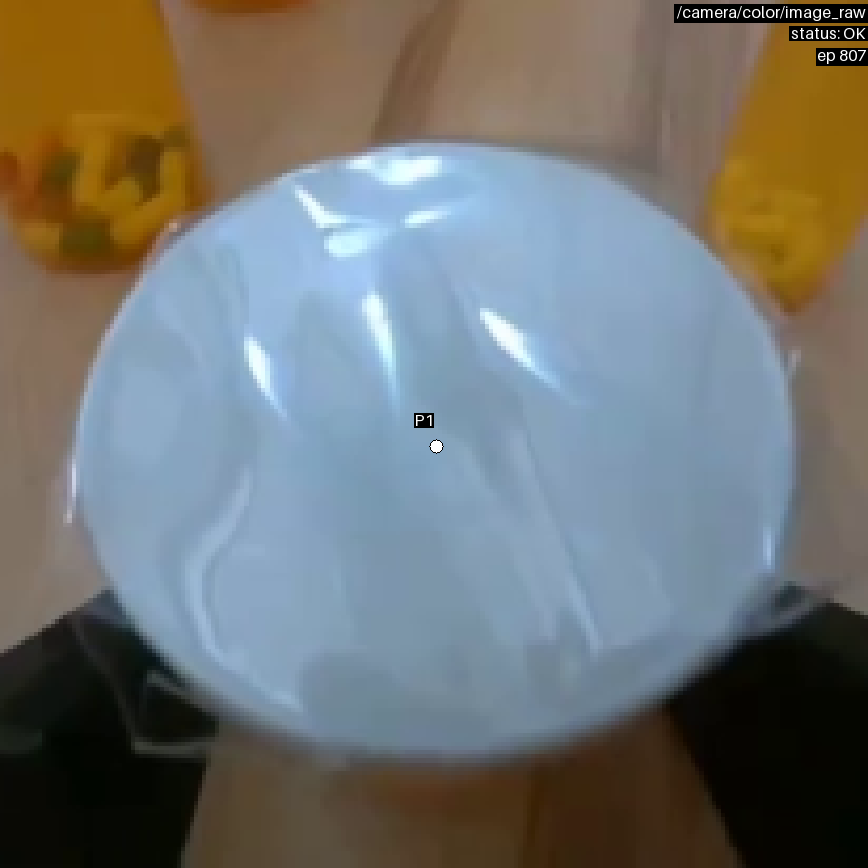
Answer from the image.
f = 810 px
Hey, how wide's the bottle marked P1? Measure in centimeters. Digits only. 6.7
